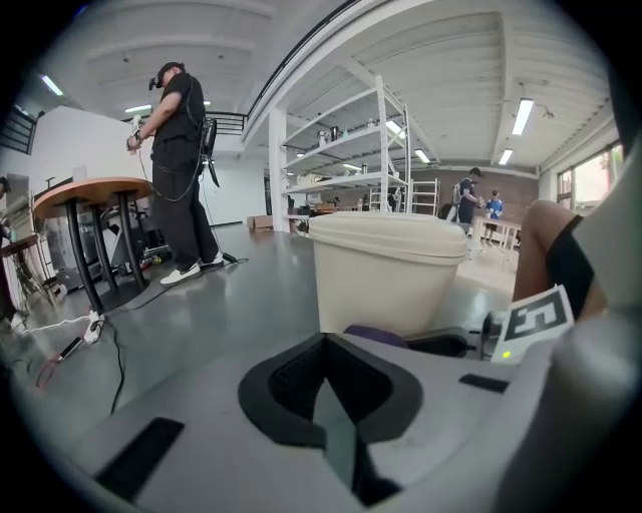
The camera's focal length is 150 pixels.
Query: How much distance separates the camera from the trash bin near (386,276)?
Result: 18.7 centimeters
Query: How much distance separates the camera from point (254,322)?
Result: 56.4 centimeters
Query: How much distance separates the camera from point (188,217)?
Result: 79.6 centimeters
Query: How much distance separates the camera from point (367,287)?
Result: 21.3 centimeters
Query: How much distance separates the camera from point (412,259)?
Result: 15.4 centimeters
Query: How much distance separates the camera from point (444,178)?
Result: 428.5 centimeters
